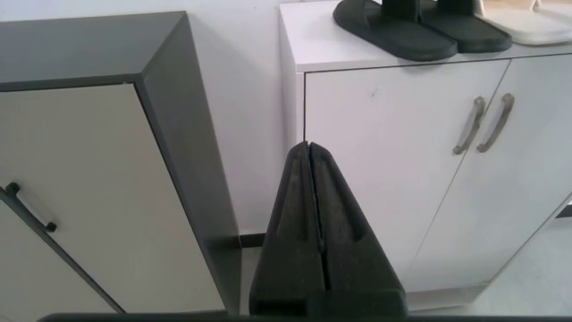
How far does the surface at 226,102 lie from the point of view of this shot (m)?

Approximately 0.639 m.

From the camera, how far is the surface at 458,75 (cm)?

33.3 cm.

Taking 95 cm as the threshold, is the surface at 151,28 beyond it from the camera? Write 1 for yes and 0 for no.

0

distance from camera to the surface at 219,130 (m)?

0.687 m.

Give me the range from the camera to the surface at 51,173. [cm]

Roughly 39.9 cm.

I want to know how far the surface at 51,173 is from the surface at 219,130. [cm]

Roughly 34.6 cm in a straight line.

